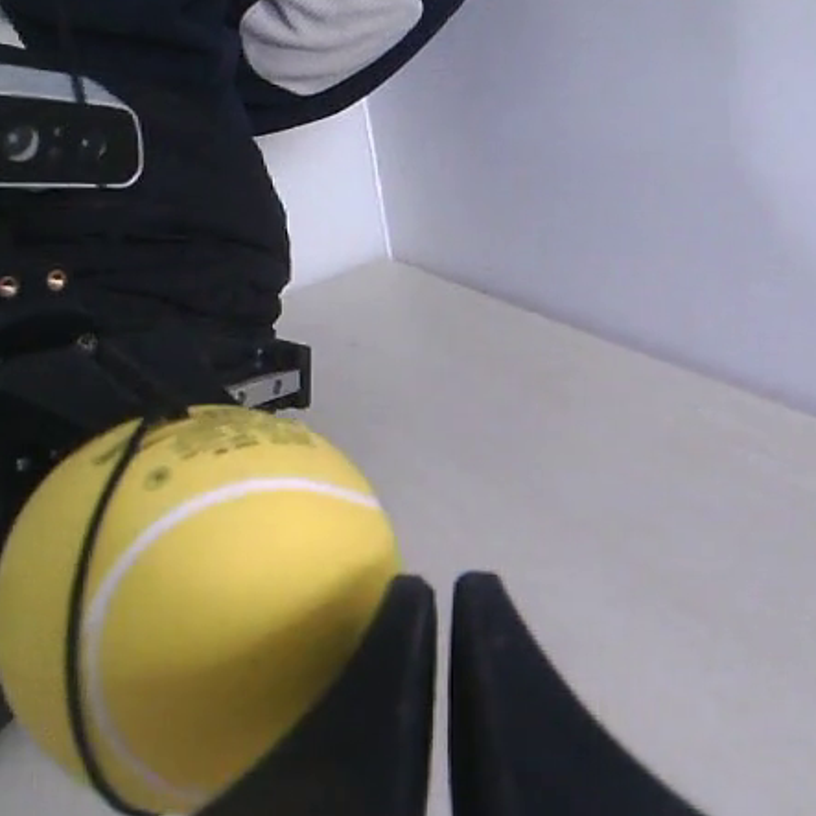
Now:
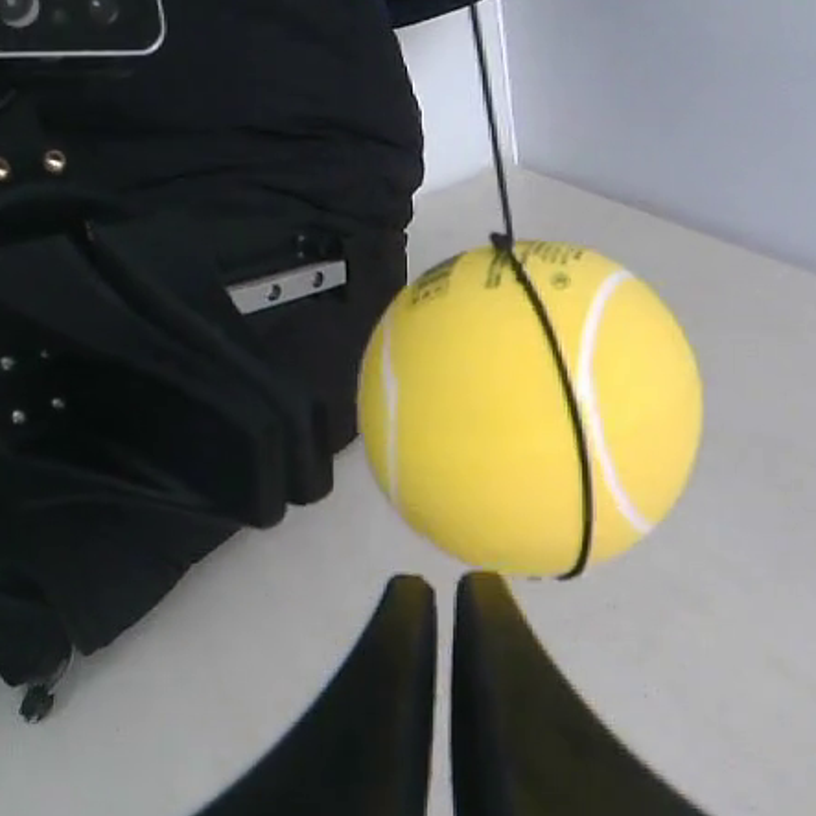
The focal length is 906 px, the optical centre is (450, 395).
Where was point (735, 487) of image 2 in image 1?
[591, 566]
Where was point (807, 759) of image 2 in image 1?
out of view
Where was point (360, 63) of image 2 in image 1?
[220, 171]
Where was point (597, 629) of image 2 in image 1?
hidden
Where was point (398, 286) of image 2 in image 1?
hidden
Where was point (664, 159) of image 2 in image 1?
[524, 253]
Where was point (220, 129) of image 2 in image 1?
[76, 237]
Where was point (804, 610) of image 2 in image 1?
[652, 684]
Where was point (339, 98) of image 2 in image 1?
[200, 205]
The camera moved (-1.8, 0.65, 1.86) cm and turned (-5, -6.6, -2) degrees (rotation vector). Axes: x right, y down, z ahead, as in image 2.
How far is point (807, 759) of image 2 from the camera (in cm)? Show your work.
In image 1: out of view, so can't triangulate
Depth by eye ≈ 35.6 cm
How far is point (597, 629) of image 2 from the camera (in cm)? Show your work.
In image 1: hidden, so can't triangulate
Depth by eye ≈ 43.4 cm
